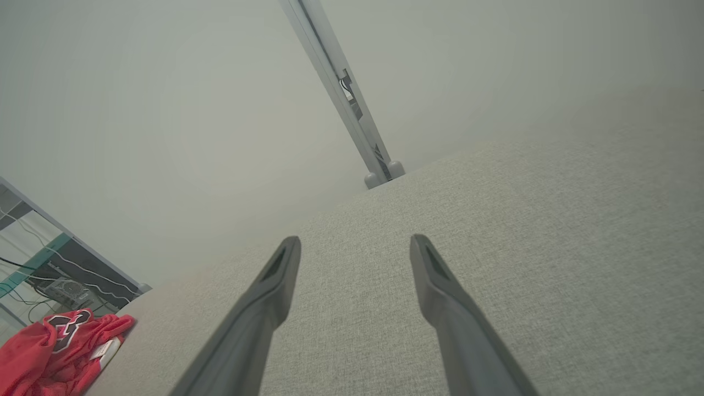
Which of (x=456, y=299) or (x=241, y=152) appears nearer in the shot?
(x=456, y=299)

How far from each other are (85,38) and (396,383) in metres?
0.90

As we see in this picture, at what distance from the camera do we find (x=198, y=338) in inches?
12.83

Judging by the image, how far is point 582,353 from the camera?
0.15 meters

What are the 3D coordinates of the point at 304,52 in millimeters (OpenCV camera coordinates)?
(-104, -332, 609)

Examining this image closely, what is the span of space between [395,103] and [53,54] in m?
0.82

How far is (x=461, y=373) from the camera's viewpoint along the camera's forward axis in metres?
0.07

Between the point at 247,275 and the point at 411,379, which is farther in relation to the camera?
the point at 247,275

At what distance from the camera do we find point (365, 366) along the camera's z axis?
7.97 inches

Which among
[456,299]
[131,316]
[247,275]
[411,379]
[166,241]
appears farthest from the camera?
[166,241]

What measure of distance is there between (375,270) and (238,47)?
594 mm

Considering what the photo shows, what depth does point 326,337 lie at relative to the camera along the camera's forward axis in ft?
0.78

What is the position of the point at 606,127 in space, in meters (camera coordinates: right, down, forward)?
(0.281, -0.080, 0.287)

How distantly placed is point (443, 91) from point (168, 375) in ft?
2.40

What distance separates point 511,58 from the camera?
2.018 feet

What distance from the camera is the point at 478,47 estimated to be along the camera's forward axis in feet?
1.98

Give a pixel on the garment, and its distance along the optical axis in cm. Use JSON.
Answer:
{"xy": [55, 347], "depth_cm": 35.8}

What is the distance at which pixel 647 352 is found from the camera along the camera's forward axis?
136 millimetres
